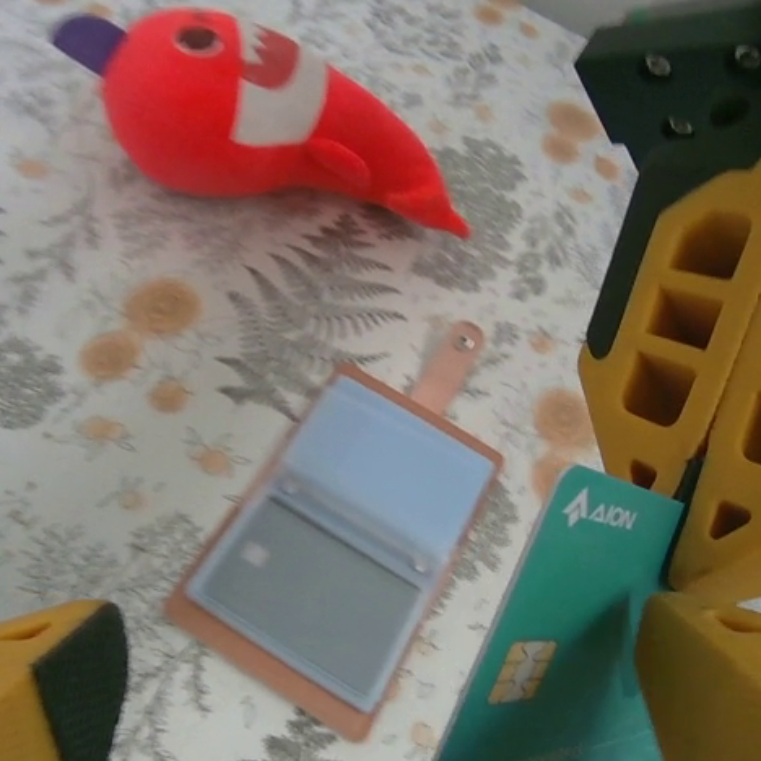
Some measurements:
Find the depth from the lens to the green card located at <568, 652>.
about 8.7 cm

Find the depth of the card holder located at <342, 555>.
about 30.1 cm

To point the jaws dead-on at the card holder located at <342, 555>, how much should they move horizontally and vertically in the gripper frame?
1.5 cm left; 12.7 cm down

